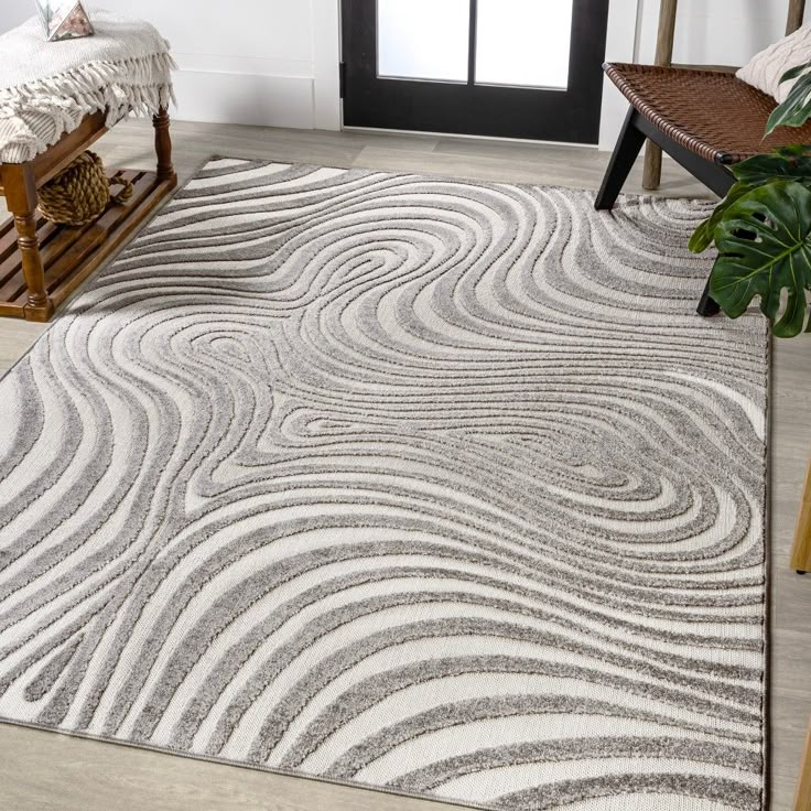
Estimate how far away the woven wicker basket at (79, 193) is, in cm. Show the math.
Endpoints: (41, 215), (103, 163)
Physical size ≈ 20.6 cm
Size in pixels = √((103 - 41)² + (215 - 163)²) = 81 px
Focal length ≈ 1120 px
Depth = focal length · physical size / size in pixels = 1120 · 20.6 / 81 = 284.8 cm
